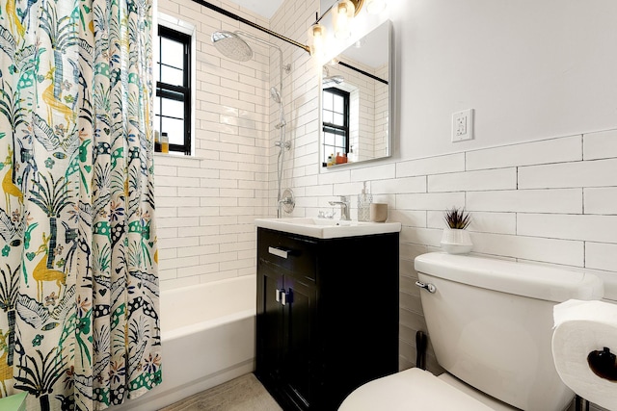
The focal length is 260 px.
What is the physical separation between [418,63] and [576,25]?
1.73 ft

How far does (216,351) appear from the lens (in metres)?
1.48

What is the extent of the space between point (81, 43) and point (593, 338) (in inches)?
71.6

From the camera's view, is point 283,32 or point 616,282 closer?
point 616,282

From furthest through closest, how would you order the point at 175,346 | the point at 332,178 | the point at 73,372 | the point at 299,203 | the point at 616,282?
the point at 299,203 → the point at 332,178 → the point at 175,346 → the point at 73,372 → the point at 616,282

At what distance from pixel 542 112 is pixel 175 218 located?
2.21 metres

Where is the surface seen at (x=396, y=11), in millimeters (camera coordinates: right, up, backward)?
(438, 966, -1314)

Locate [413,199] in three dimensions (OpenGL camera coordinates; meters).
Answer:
(0.49, 0.03, -1.25)

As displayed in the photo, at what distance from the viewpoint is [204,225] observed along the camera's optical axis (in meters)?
2.21

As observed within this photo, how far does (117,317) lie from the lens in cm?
118

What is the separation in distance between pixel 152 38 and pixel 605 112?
1.89m

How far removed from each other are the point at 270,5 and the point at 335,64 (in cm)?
115

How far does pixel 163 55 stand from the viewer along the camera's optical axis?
2.18 meters

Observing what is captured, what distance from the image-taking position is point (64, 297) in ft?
3.33

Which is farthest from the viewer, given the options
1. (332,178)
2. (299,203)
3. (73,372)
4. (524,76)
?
(299,203)

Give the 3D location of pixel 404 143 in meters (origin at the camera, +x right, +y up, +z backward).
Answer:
(0.46, 0.30, -1.28)

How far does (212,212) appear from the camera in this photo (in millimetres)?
2250

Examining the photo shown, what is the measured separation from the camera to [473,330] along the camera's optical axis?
83 cm

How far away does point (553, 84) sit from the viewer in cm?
84

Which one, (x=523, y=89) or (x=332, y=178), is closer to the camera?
(x=523, y=89)

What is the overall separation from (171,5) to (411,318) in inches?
106

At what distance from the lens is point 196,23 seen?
213 cm

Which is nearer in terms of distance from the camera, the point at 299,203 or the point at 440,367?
the point at 440,367
